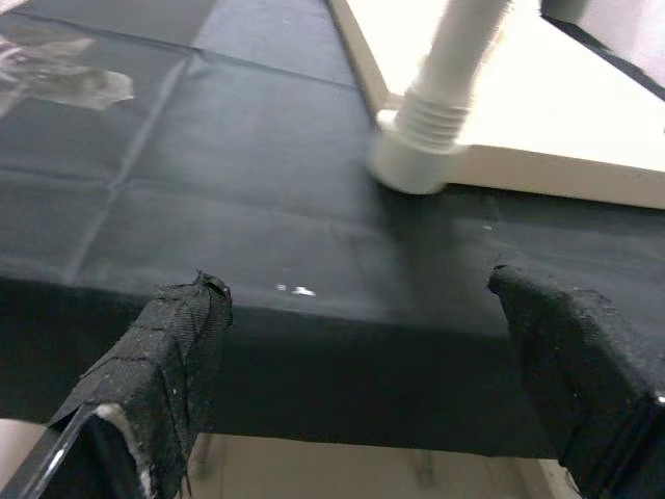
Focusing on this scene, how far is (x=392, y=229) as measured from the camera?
0.807ft

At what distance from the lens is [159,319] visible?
2.92 inches

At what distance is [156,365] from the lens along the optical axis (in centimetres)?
6.5

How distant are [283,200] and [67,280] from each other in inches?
4.52

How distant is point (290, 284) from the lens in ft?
0.651

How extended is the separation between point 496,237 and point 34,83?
0.308 m

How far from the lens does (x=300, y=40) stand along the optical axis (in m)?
0.437

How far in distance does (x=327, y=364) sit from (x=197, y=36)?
1.095 ft

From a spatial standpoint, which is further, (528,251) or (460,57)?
(528,251)

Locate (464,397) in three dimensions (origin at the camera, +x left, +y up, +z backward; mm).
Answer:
(-65, -74, -211)

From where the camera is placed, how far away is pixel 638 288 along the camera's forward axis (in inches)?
9.86

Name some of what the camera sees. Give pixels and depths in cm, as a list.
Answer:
- white leg [436, 103]: 21.5 cm

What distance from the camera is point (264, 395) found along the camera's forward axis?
0.195m

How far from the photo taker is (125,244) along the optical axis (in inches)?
7.54

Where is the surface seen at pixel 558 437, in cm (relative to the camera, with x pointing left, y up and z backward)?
(-4.1, -3.4, -7.6)

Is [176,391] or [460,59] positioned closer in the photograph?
[176,391]

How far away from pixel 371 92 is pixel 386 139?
140 millimetres

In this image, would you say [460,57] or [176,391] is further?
[460,57]
